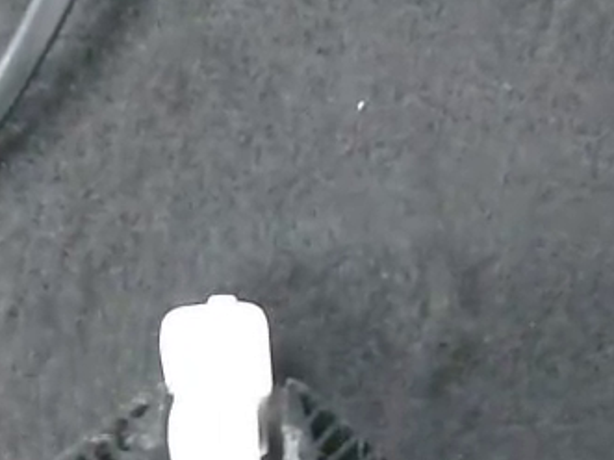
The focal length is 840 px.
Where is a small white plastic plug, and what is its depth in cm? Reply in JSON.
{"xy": [216, 414], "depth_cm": 11.8}
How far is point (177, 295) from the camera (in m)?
0.128
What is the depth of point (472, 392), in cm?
13.1
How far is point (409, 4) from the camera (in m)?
0.122
